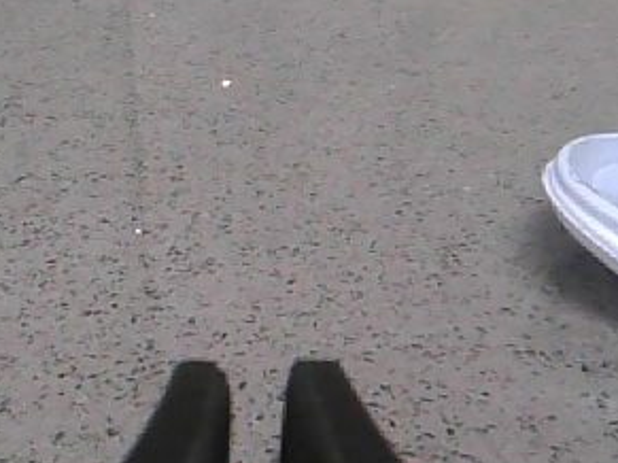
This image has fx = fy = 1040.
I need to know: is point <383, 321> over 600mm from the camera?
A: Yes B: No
B
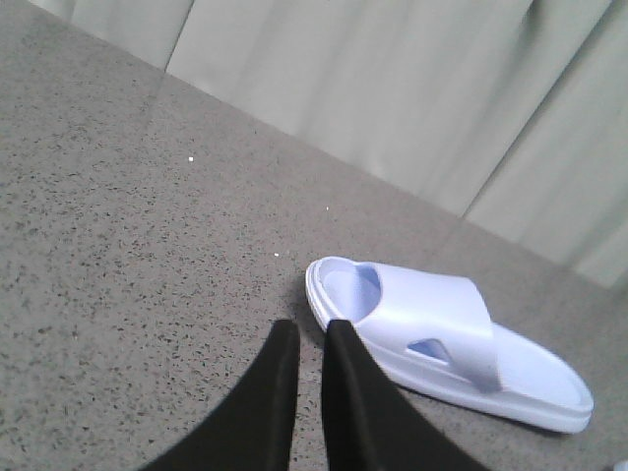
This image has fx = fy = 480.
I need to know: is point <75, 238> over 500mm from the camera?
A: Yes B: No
B
